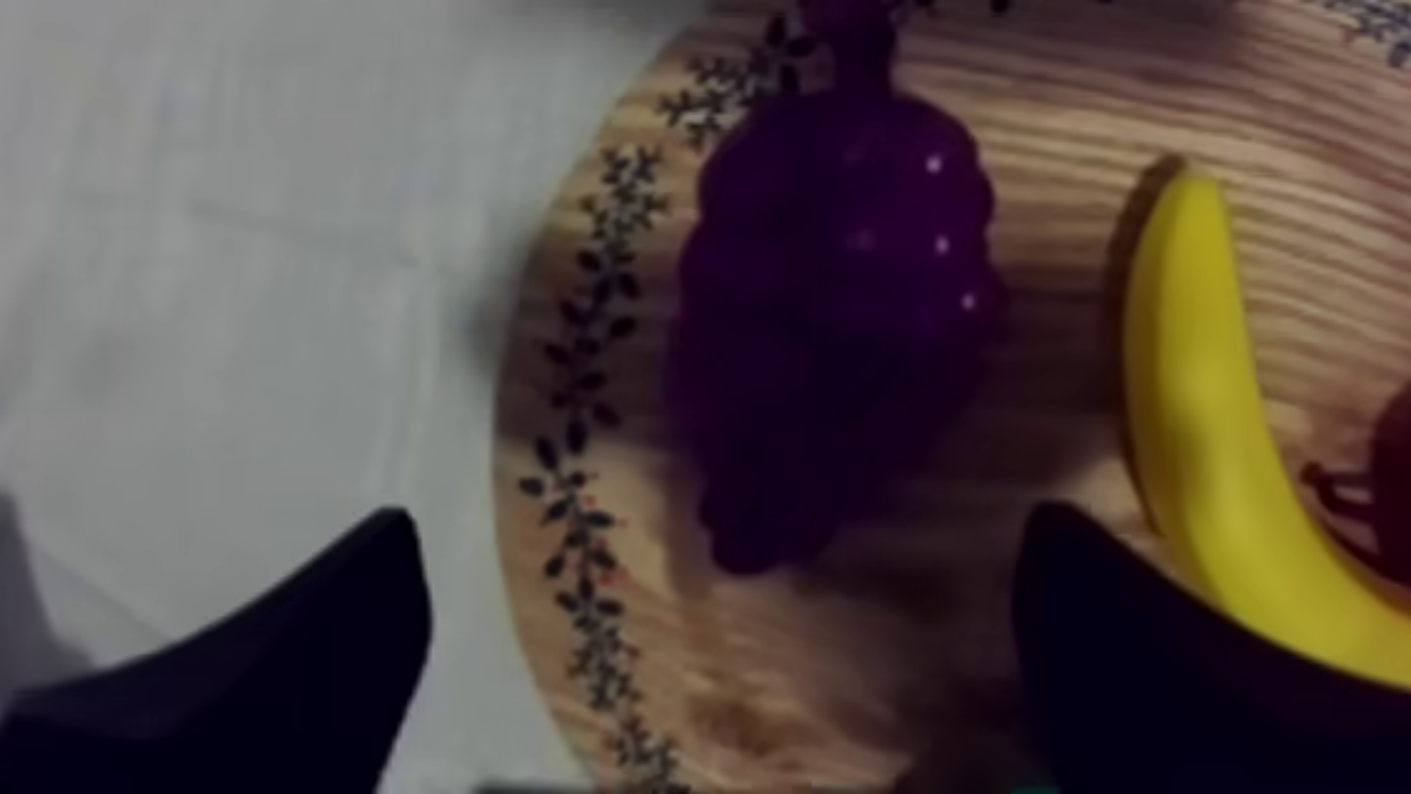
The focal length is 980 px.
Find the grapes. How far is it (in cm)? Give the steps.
Location: (840, 318)
Endpoints: (680, 260), (1002, 304)
Apparent span = sqrt((1002 - 680)**2 + (304 - 260)**2) = 325 px
Physical span ~ 6.5 cm
Distance from the camera = focal length * physical span / apparent span = 980 * 6.5 / 325 = 19.6 cm
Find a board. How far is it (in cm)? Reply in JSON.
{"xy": [1289, 83], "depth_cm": 18.9}
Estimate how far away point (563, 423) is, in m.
0.242
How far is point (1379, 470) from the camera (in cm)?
19.2
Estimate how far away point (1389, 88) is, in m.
0.182
